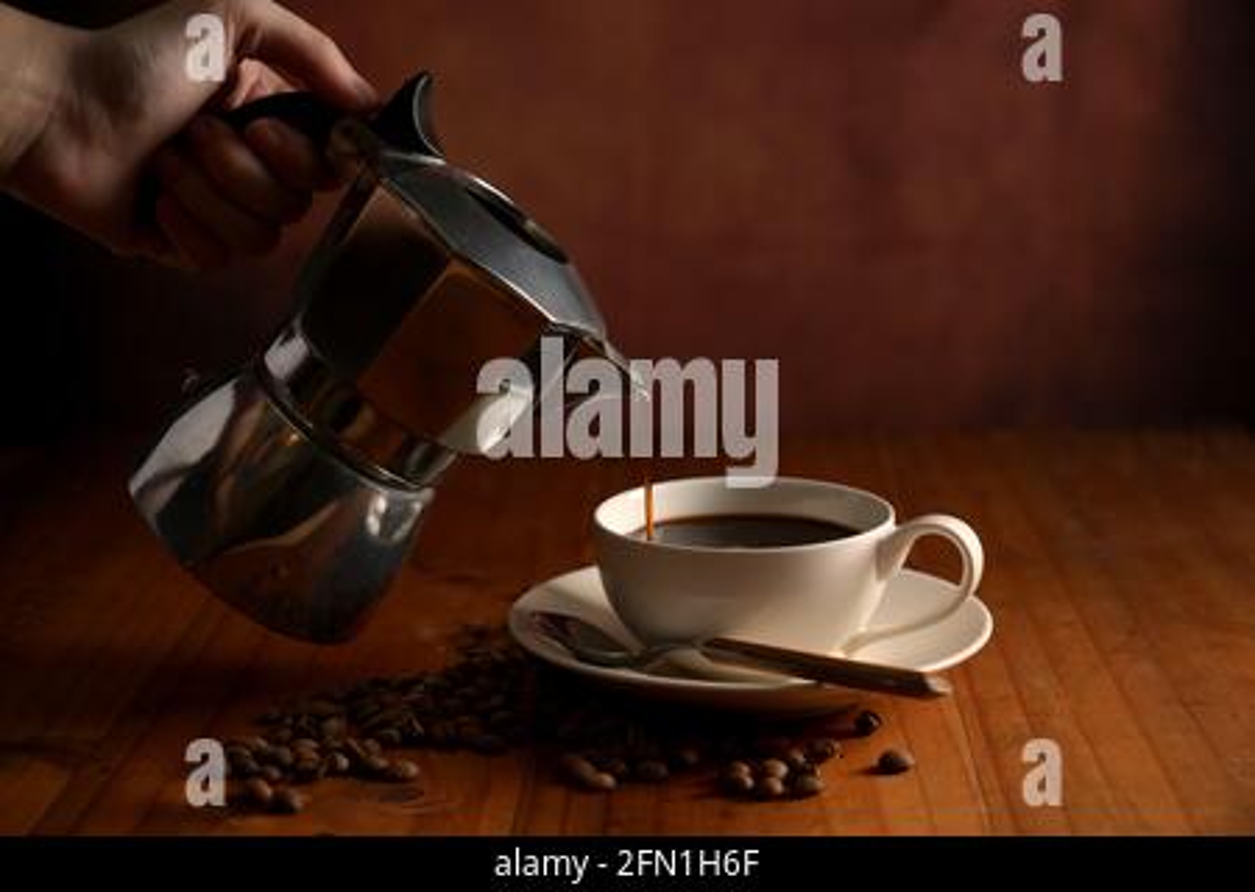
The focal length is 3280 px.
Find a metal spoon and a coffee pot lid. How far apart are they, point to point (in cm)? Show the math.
Metal spoon: pixel (743, 656), depth ≈ 100.4 cm
Coffee pot lid: pixel (472, 213), depth ≈ 98.5 cm
Difference in the image plane ≈ 15.8 cm
Depth difference = 100.4 - 98.5 = 1.9 cm
Straight-line distance = √(difference in the image plane² + depth difference²) = √(15.8² + 1.9²) = 15.9 cm
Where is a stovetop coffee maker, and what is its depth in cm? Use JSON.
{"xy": [361, 380], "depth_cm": 100.3}
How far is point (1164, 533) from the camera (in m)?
1.24
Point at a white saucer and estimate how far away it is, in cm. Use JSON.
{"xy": [757, 684], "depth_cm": 99.4}
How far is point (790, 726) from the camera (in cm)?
101.7
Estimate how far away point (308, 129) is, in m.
1.04
